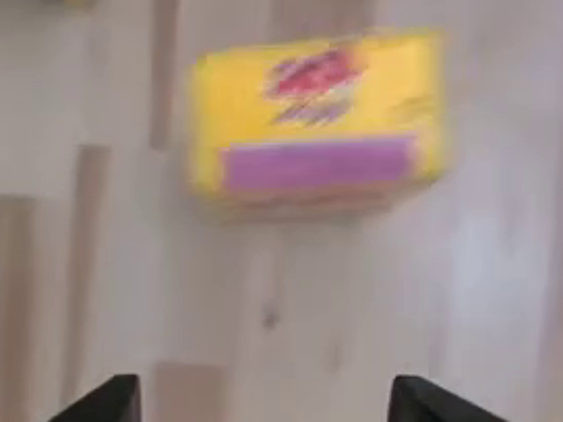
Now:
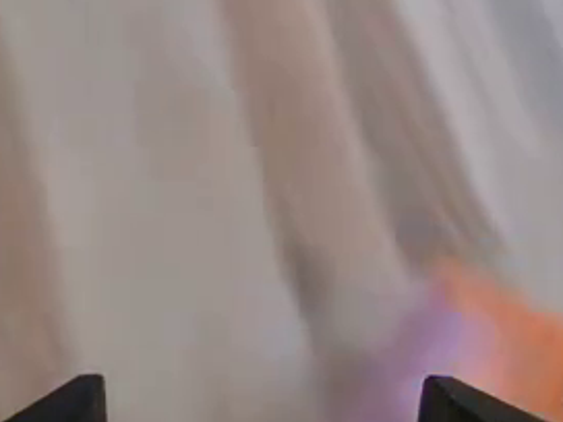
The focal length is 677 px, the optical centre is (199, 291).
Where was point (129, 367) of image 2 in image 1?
[442, 42]
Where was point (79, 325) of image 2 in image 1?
out of view
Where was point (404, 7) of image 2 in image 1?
out of view
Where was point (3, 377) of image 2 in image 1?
[336, 22]
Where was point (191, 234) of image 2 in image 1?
out of view
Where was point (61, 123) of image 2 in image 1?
out of view
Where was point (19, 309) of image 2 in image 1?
out of view
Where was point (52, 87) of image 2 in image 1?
out of view
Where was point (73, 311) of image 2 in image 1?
out of view
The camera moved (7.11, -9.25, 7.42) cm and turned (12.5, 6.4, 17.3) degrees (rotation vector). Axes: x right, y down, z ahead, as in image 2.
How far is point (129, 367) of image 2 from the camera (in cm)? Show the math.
Match in image 1: (442, 42)
Lens distortion: small
With the camera's turn undone = (442, 42) rotated by (-12.5, -6.4, -17.3) degrees = (293, 158)
Disparity in y = 158 - 367 = -209 px
Pixels from centre = 158 - 291 = -133 px
Depth = (focal length * move down - pixels from centre * move ahead) / disparity = (677 * (-9.25) - (-133) * 7.42) / (-209) = (-6262.25 - (-986.86)) / (-209) = -5275.39 / (-209) = 25.2 cm
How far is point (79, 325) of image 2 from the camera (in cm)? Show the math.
Match in image 1: out of view, so can't triangulate
Depth by eye ~ 25.3 cm
